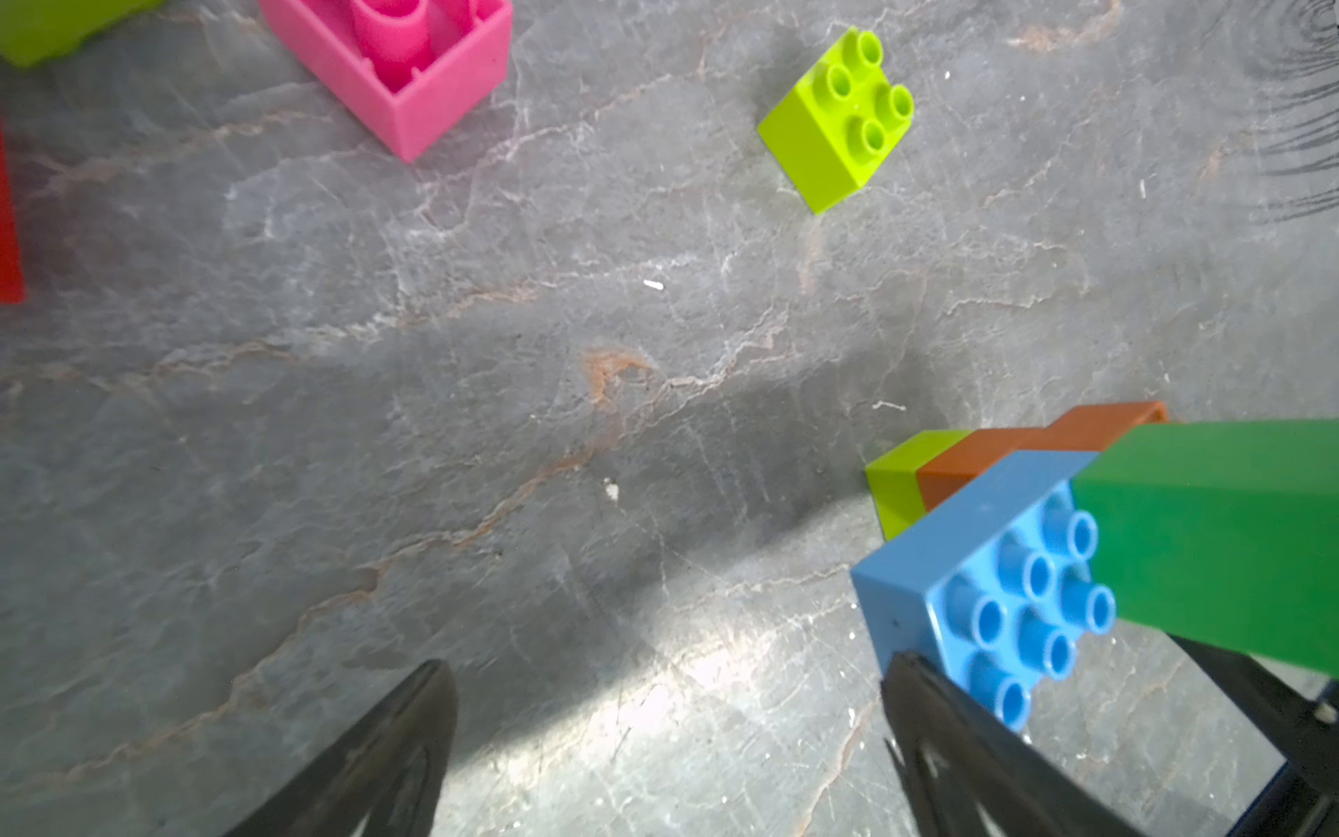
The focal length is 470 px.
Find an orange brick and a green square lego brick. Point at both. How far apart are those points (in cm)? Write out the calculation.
Orange brick: at (1099, 428), depth: about 11.4 cm
Green square lego brick: at (834, 129), depth: about 12.9 cm
Gap across the image: about 9.7 cm
Depth gap = 12.9 - 11.4 = 1.5 cm
Total distance = sqrt(gap across the image^2 + depth gap^2) = sqrt(9.7^2 + 1.5^2) = 9.8 cm
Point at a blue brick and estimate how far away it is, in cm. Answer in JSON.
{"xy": [978, 591], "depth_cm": 8.6}
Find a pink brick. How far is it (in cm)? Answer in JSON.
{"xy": [411, 114], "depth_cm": 8.9}
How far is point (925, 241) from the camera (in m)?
0.17
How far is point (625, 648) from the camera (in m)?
0.12
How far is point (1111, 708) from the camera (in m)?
0.21
